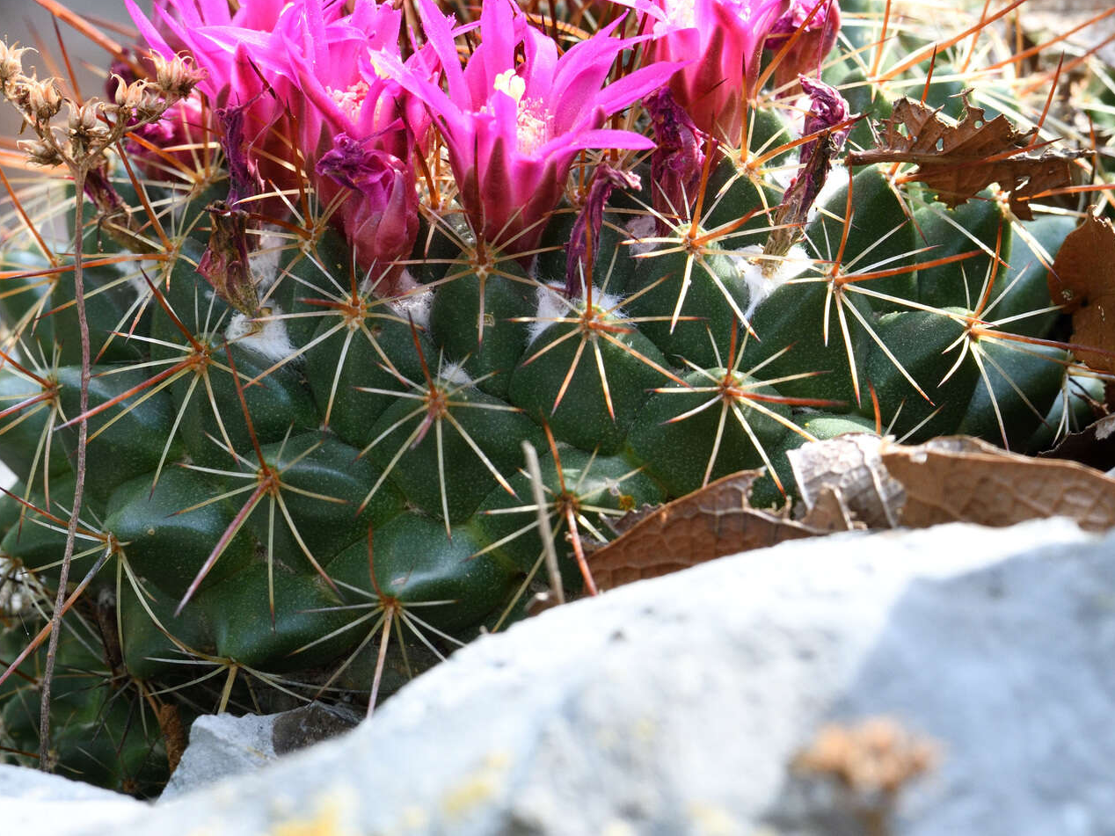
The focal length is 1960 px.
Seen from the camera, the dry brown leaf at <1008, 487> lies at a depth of 14.5 centimetres.
